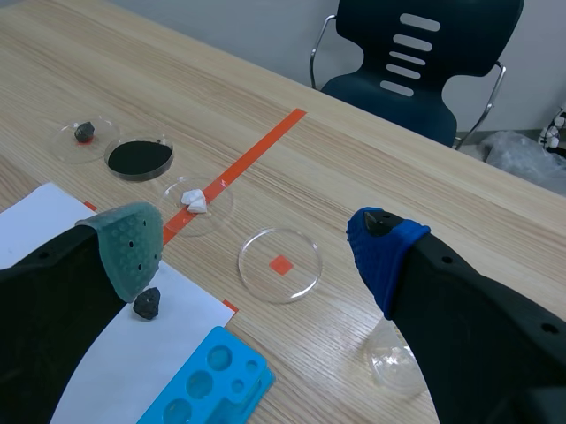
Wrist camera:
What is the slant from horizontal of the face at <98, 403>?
1°
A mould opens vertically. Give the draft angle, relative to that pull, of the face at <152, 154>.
87°
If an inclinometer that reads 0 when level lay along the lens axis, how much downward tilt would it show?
53°
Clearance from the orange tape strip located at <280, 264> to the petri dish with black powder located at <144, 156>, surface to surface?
19 cm
